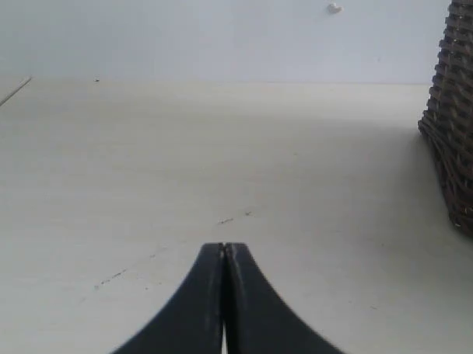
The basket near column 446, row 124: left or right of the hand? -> right
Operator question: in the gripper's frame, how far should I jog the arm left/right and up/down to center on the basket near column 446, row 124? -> 263 mm right, then 39 mm down
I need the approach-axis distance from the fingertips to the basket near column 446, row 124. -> approx. 346 mm
